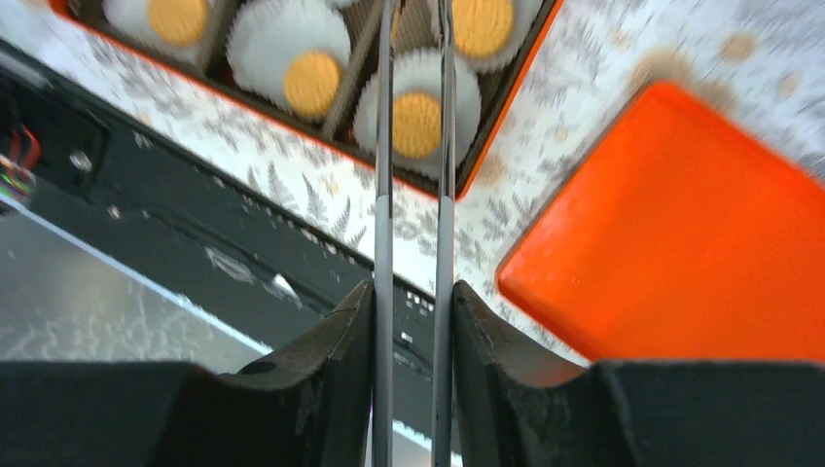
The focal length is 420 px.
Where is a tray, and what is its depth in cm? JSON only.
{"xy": [207, 72], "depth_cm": 30.1}
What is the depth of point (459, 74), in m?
0.308
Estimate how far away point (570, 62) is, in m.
0.313
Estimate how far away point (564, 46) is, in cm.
31.0
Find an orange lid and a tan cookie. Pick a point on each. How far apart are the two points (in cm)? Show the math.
Orange lid: at (665, 265), depth ≈ 33.8 cm
Tan cookie: at (313, 75), depth ≈ 31.5 cm
Gap in the image plane ≈ 31.4 cm
Depth gap = 33.8 - 31.5 = 2.3 cm
Straight-line distance = √(gap in the image plane² + depth gap²) = √(31.4² + 2.3²) = 31.5 cm
